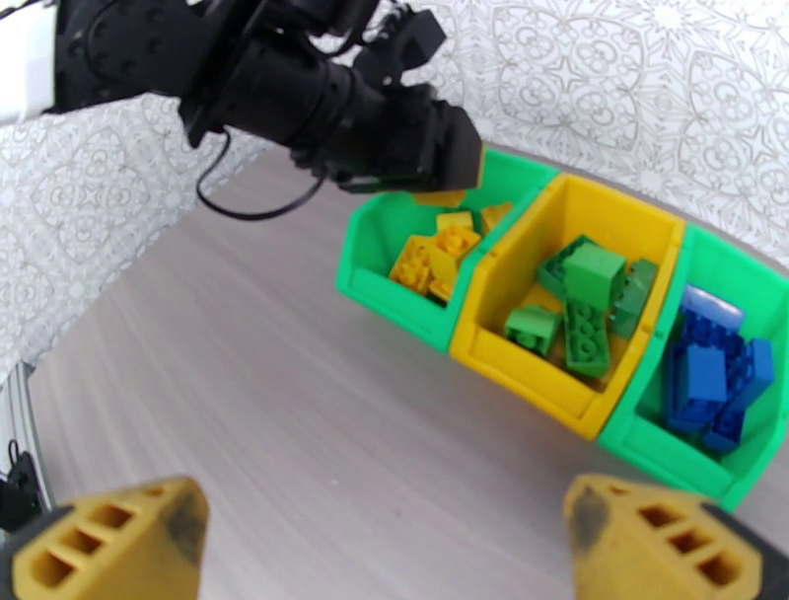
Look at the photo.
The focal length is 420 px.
Input: Which one are the fingertips closer to: the yellow lego at (488,211) or the small green brick at (533,326)?
Output: the small green brick
Input: What about the small blue brick at (696,301), within 0.1 m of the jaw tips? Reply YES or NO.
Output: NO
